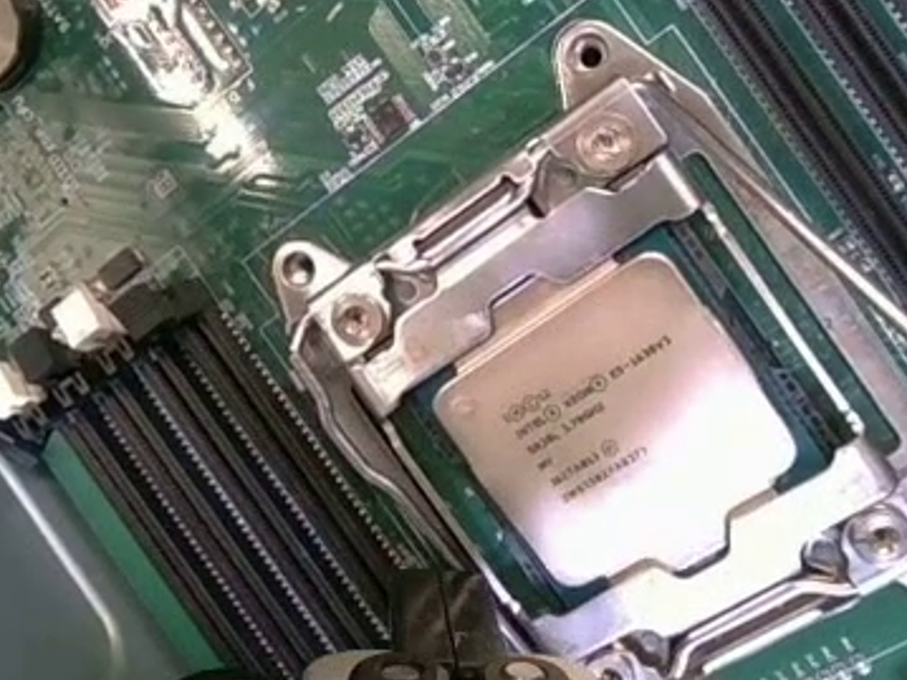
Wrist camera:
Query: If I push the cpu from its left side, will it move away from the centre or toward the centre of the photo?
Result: Away from the centre
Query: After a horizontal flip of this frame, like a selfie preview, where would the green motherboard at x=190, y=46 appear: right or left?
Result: Right
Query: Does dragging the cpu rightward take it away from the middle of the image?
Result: Yes
